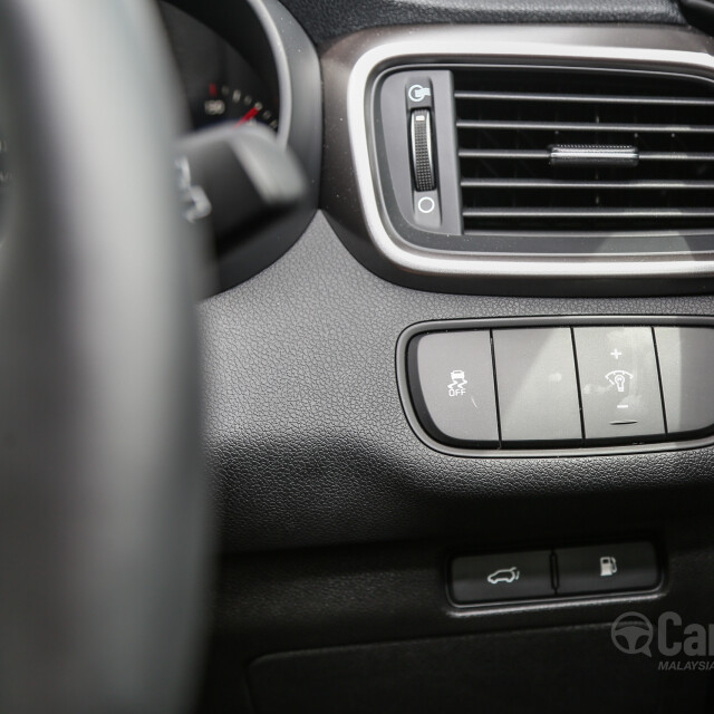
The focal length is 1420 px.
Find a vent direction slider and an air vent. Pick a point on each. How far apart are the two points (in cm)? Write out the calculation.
Vent direction slider: at (592, 155), depth ≈ 46.1 cm
Air vent: at (602, 155), depth ≈ 46.1 cm
Difference across the image ≈ 0.3 cm
Depth difference = 46.1 − 46.1 = 0.0 cm
Straight-line distance = √(difference across the image² + depth difference²) = √(0.3² + 0.0²) = 0.3 cm
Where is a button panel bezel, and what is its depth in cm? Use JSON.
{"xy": [580, 321], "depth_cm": 45.7}
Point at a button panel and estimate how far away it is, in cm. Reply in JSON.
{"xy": [572, 382], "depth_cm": 45.0}
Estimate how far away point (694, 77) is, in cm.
47.1
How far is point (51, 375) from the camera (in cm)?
28.7
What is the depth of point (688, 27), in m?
0.492
